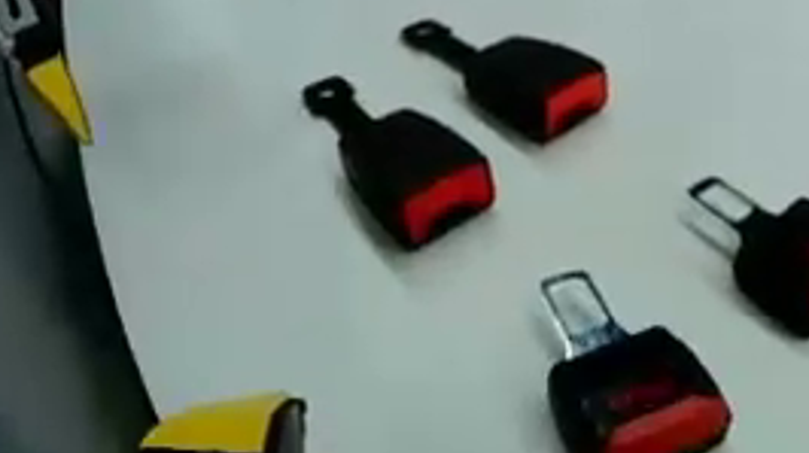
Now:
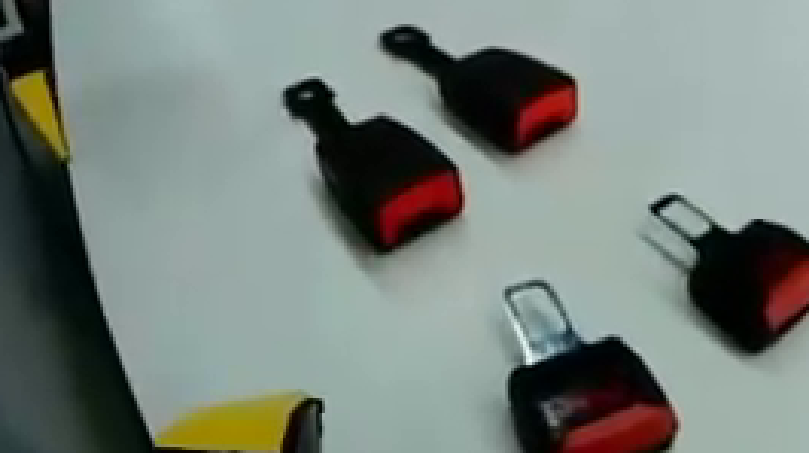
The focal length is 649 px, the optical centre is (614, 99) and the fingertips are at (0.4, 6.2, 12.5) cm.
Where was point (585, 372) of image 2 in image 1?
[630, 365]
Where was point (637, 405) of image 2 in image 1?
[687, 398]
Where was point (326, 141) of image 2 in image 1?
[349, 137]
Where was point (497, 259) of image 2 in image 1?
[532, 252]
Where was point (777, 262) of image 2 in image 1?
out of view
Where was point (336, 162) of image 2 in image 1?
[358, 158]
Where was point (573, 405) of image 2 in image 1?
[618, 401]
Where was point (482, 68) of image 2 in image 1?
[506, 57]
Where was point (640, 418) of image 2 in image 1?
[690, 411]
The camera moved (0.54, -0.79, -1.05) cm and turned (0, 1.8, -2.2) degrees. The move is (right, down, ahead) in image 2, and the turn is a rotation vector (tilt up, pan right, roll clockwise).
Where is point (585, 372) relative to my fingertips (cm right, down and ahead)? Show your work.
In image 1: (630, 365)
Lens distortion: too large to triangulate
Estimated depth ~ 21.1 cm
Right of the camera ~ -1.0 cm
Down from the camera ~ 9.5 cm
Offset = (right, down, depth) - fingertips = (-1.0, 9.5, 21.1) - (0.4, 6.2, 12.5) = (-1.4, 3.3, 8.6) cm
Would the fingertips close on that exact spot? no
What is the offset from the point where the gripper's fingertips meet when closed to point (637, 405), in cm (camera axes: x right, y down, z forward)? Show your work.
In image 1: (687, 398)
Lens distortion: too large to triangulate
Estimated depth ~ 20.2 cm
Right of the camera ~ 0.8 cm
Down from the camera ~ 10.4 cm
Offset = (right, down, depth) - fingertips = (0.8, 10.4, 20.2) - (0.4, 6.2, 12.5) = (0.4, 4.2, 7.7) cm
Would the fingertips close on that exact spot? no
